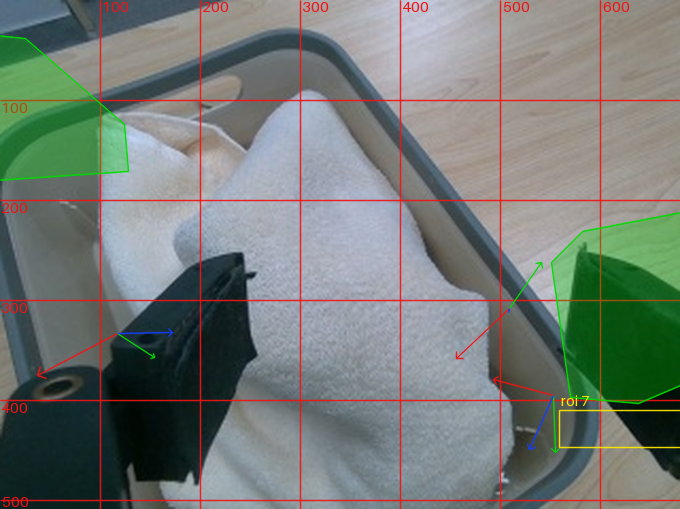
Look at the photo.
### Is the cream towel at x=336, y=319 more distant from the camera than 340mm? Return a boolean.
false

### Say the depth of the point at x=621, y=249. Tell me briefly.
Approximately 294mm.

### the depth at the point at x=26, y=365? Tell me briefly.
It's 180mm away.

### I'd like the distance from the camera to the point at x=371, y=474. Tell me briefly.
164mm from the camera.

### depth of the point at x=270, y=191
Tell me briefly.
It's 178mm away.

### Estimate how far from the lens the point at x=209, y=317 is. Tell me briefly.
The point at x=209, y=317 sits about 78mm away.

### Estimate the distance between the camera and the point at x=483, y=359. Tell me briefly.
The point at x=483, y=359 sits about 171mm away.

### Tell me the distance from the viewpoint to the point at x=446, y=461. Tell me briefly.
161mm or so.

